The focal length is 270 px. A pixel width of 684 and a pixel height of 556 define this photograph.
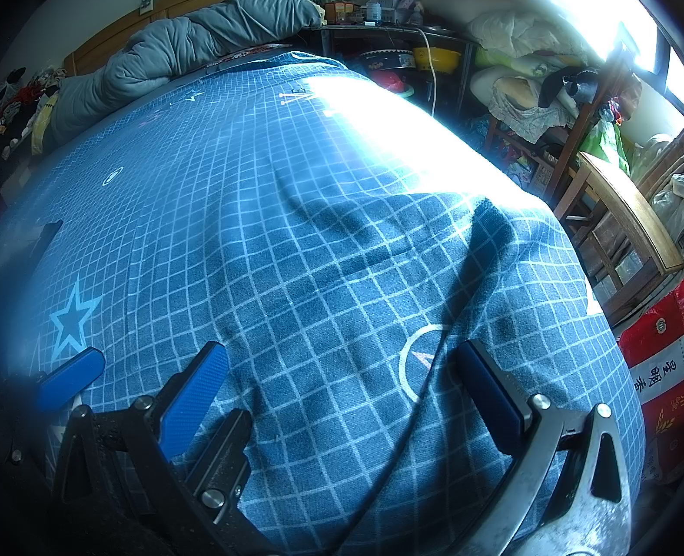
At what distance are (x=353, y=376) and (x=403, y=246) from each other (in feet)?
0.223

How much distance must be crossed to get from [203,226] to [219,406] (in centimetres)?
11.0

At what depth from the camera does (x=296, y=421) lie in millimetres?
92

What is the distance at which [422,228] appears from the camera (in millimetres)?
134

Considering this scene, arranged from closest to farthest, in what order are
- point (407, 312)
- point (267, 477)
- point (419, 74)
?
point (267, 477) → point (407, 312) → point (419, 74)

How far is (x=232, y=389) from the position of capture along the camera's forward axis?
0.334 feet

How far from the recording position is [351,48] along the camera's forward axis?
749 millimetres

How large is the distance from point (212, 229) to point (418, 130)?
0.609 ft

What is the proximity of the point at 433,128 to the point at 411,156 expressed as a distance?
0.216ft

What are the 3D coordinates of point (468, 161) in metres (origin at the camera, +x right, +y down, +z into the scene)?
(0.095, -0.088, 0.172)

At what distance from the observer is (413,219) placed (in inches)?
5.37

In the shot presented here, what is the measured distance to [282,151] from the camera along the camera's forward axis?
196 mm

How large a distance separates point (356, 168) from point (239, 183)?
0.085m

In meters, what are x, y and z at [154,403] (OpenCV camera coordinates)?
(-0.059, 0.040, 0.062)

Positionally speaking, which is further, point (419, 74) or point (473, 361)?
point (419, 74)

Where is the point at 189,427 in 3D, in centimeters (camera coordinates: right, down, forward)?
(-5.2, 5.1, 7.0)

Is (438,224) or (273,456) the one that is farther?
(438,224)

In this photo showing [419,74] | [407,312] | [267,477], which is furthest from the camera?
[419,74]

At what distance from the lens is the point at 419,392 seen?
0.096 meters

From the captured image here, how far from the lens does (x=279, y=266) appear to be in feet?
0.422

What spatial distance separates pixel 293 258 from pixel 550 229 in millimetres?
156

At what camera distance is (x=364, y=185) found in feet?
0.520

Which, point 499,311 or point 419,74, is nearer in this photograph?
point 499,311
